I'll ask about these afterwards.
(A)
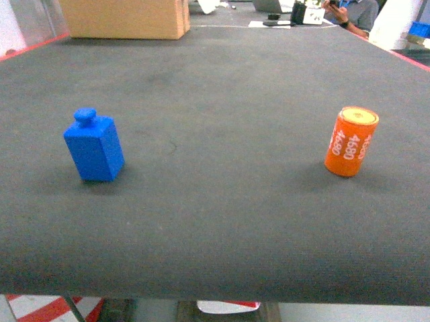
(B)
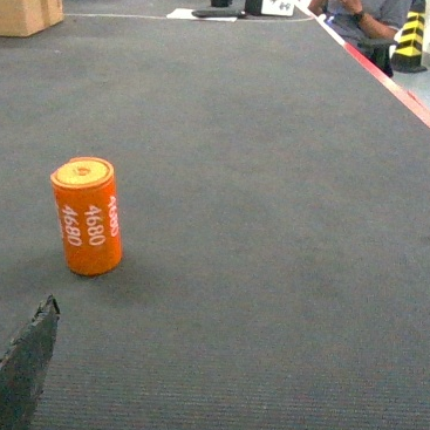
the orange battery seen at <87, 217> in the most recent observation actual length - 9 centimetres
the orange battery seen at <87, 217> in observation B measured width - 4 centimetres
